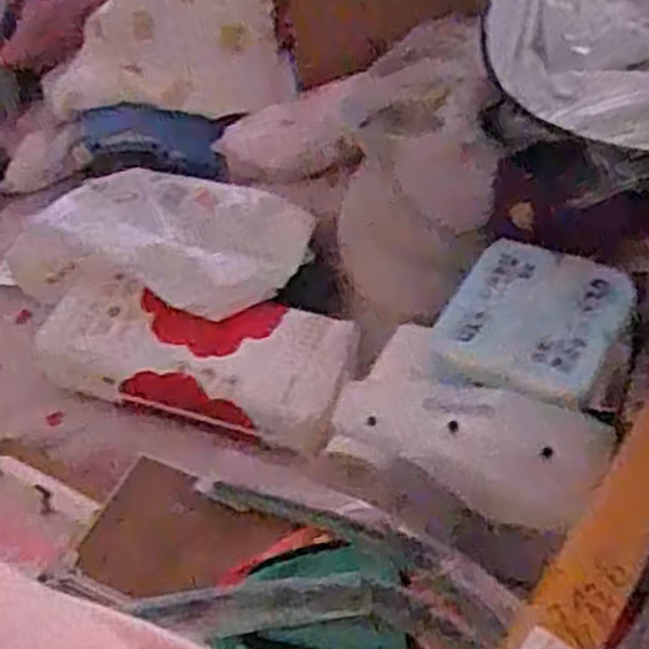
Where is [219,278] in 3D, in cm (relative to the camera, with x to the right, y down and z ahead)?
(-15.4, -6.6, 125.2)

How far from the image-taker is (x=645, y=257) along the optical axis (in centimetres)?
105.9

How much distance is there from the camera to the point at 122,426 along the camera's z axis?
1.221 metres

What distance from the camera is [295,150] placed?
4.439 feet

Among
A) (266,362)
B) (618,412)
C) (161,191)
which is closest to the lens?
(618,412)

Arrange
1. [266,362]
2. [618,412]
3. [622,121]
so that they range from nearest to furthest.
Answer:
1. [618,412]
2. [622,121]
3. [266,362]

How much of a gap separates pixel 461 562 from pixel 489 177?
1.641 feet

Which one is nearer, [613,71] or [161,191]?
[613,71]

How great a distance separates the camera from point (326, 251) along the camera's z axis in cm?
126.7

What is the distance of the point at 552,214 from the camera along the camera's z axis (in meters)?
1.083

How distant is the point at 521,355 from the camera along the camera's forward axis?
991 millimetres

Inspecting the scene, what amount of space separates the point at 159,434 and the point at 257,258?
0.296 metres

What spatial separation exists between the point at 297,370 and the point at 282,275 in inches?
7.14

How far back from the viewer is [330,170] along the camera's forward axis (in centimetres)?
132.1

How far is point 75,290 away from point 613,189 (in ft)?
2.531

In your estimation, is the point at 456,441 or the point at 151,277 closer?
the point at 456,441

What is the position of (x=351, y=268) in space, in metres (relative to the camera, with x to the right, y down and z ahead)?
(0.039, -0.080, 1.248)

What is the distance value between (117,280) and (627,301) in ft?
2.291

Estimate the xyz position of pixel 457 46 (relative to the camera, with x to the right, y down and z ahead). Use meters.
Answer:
(0.177, -0.370, 1.140)

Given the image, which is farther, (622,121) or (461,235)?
(461,235)

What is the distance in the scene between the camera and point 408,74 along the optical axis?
1.155 m

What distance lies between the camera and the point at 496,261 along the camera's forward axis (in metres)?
1.089

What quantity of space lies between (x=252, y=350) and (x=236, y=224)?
24.2 cm
